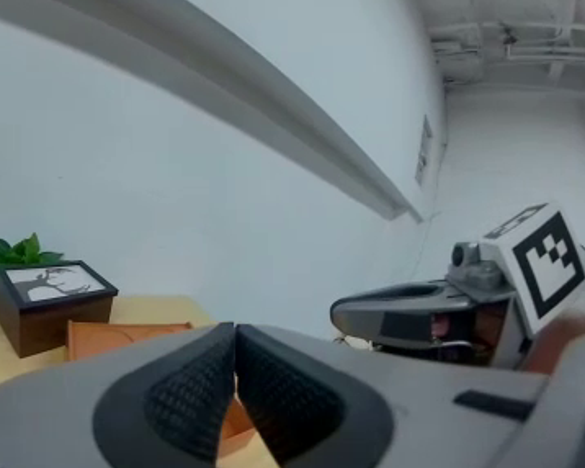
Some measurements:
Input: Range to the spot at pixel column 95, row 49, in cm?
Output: 36.1 centimetres
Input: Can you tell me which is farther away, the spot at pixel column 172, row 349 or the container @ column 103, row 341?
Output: The container @ column 103, row 341
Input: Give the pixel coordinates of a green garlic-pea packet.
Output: No green garlic-pea packet in this image
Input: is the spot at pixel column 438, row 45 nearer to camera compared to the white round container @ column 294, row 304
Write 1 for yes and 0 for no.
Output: Not in view
